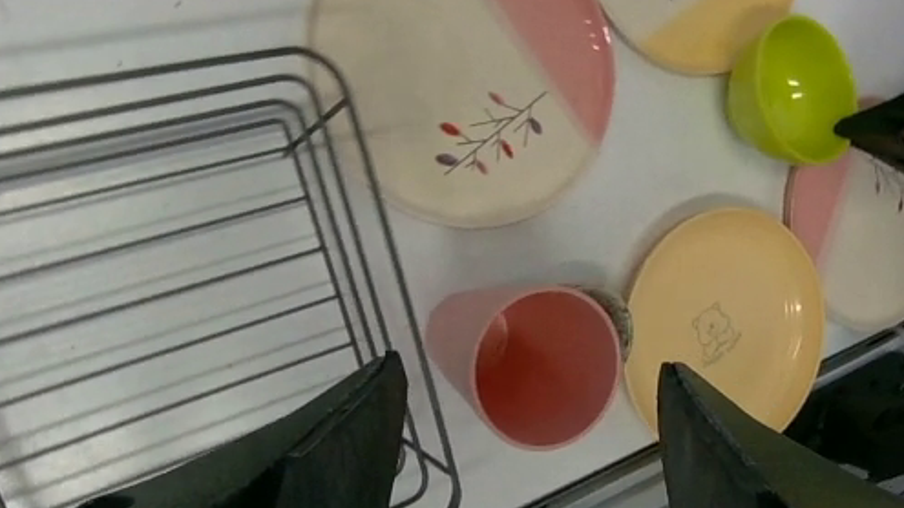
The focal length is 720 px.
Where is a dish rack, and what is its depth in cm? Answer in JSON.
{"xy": [189, 265], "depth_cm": 40.8}
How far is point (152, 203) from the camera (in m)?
0.397
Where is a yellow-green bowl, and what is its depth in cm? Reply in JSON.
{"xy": [793, 86], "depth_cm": 56.6}
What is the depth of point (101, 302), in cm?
39.0
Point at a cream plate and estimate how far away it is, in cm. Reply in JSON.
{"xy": [725, 296], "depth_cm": 57.9}
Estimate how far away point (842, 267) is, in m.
0.634
